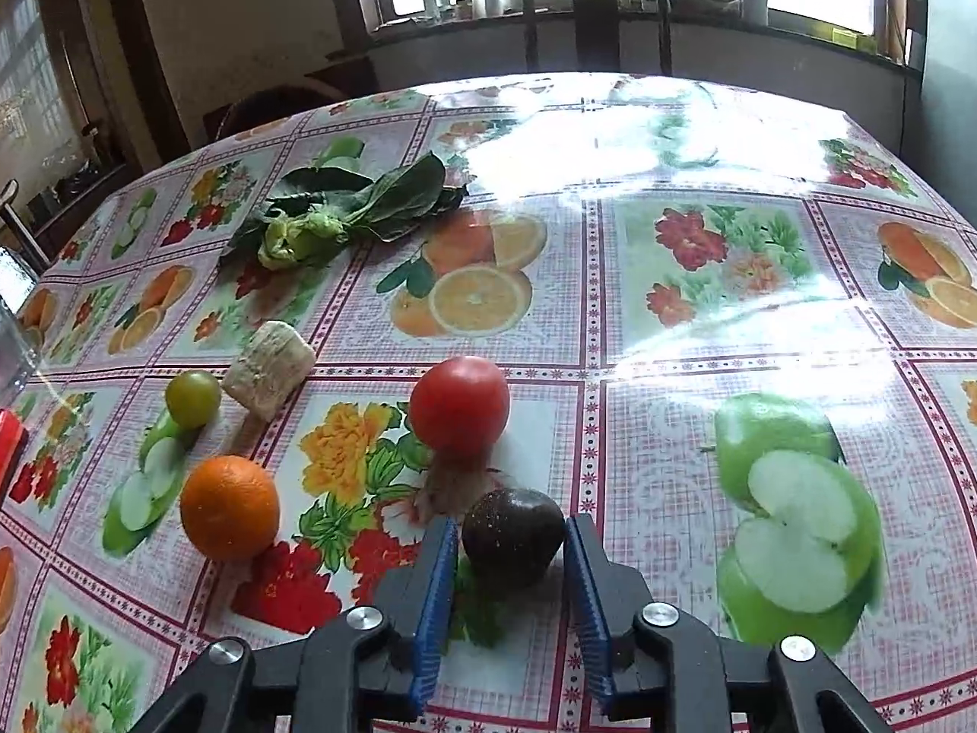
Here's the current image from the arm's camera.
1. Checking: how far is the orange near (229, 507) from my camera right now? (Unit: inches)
4.8 in.
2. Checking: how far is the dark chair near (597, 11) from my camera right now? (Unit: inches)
34.6 in.
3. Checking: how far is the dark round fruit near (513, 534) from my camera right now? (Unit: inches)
4.5 in.
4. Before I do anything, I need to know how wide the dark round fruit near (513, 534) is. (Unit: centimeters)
2.5 cm.
